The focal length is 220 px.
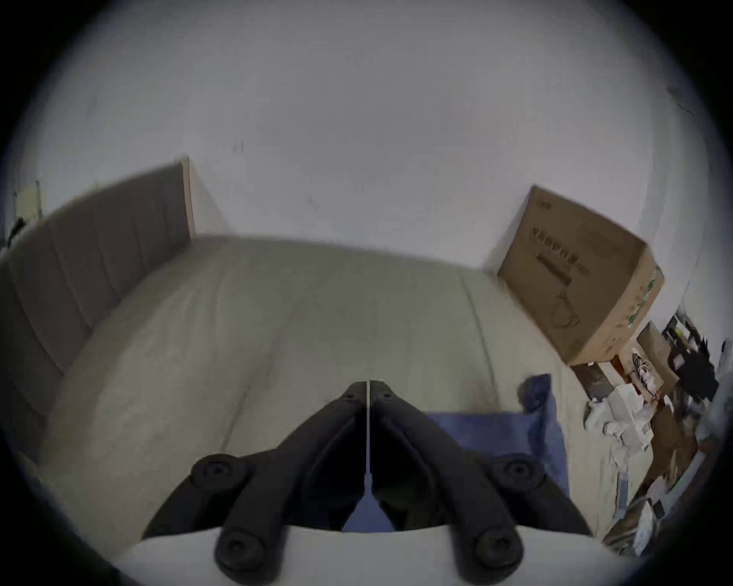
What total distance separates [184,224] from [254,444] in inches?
36.76

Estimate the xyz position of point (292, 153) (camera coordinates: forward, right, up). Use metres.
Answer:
(0.655, -0.271, 0.510)

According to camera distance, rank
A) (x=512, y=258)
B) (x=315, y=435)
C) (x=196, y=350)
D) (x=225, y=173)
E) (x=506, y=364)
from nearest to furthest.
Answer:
1. (x=315, y=435)
2. (x=196, y=350)
3. (x=506, y=364)
4. (x=225, y=173)
5. (x=512, y=258)

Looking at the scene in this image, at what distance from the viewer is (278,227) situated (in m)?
0.822

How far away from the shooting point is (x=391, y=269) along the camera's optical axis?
763 millimetres

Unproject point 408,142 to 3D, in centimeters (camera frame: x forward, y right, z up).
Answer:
(64.8, 15.0, 54.6)

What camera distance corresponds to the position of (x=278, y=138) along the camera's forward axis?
0.613 m

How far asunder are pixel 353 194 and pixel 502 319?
697 mm

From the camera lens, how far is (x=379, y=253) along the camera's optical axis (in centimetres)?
85.9

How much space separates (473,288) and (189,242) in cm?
117.1

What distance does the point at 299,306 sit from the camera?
51.7 centimetres

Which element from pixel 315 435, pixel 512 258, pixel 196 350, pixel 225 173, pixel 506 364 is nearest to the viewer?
pixel 315 435

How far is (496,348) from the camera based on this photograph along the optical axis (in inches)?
20.30

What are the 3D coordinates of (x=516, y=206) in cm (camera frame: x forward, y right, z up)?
(78.4, 68.1, 39.6)

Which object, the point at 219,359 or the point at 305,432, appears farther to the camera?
the point at 219,359

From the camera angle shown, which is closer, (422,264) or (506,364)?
(506,364)

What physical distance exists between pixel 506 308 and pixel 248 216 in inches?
42.60

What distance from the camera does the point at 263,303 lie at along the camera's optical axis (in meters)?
0.500

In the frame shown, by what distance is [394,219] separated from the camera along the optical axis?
32.56 inches

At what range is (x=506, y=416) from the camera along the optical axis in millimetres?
347

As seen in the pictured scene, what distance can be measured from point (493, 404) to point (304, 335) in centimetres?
43.3

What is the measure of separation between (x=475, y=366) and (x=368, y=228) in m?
0.634

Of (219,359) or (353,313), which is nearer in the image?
(219,359)
